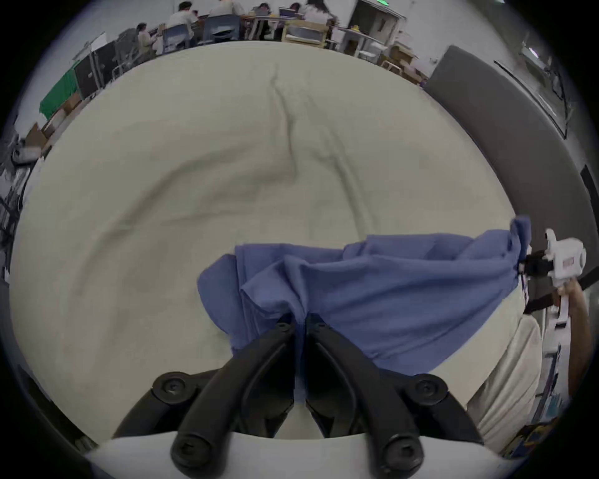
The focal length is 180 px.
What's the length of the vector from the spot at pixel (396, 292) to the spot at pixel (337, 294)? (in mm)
50 millimetres
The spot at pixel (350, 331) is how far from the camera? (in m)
0.122 metres
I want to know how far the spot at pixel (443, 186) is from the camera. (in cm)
21.8 centimetres
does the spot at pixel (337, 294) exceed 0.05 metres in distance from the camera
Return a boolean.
True
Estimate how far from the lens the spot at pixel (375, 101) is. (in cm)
27.8 centimetres
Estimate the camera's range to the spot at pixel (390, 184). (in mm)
180 millimetres
